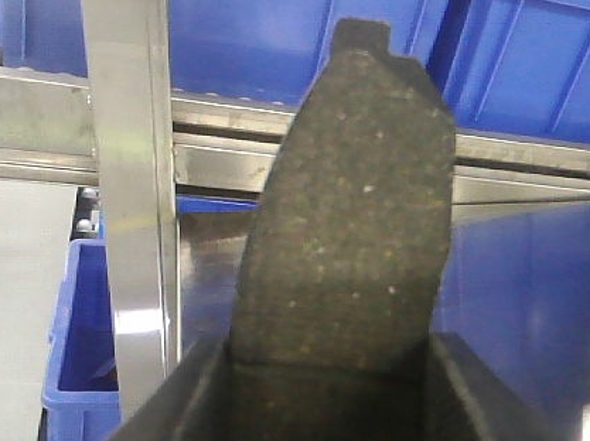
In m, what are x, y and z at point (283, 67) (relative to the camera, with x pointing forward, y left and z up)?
(0.747, 0.012, 0.165)

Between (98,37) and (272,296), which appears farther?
(98,37)

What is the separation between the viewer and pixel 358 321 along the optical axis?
0.111 meters

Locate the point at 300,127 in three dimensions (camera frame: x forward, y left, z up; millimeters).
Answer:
(112, -1, 15)

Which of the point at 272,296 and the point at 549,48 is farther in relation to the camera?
the point at 549,48

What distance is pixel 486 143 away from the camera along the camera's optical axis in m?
0.736

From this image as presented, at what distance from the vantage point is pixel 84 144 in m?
0.650

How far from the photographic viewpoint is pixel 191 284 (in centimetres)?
56.3

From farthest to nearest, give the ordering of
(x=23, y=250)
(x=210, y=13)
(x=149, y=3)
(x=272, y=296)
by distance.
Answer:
(x=23, y=250), (x=210, y=13), (x=149, y=3), (x=272, y=296)

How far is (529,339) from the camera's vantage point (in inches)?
20.59

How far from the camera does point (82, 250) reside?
111.3cm

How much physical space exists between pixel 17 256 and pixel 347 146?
203.4 cm

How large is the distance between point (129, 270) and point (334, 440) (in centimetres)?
57.6

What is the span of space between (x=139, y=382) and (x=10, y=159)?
0.260 metres

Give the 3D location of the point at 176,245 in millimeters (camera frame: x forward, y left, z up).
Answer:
(624, 105, -22)

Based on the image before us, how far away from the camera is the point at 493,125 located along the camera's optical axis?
0.782m

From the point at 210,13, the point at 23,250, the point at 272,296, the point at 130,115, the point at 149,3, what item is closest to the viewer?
the point at 272,296

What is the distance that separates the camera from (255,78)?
2.462ft

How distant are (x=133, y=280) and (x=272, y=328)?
0.584 meters

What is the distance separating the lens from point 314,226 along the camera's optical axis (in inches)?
4.32

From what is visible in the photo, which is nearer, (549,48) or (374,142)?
(374,142)

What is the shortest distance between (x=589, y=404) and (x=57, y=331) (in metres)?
0.708

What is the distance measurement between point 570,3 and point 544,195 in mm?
200
